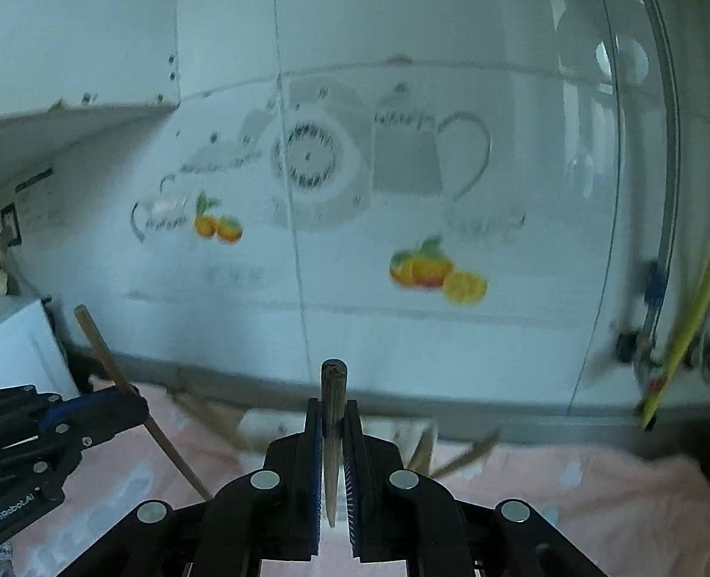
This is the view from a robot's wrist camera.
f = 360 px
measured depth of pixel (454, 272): 35.1 cm.
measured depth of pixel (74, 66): 19.3 cm.
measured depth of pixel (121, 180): 39.0 cm.
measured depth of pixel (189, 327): 45.8 cm.
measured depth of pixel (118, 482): 39.2 cm.
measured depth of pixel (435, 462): 39.8 cm.
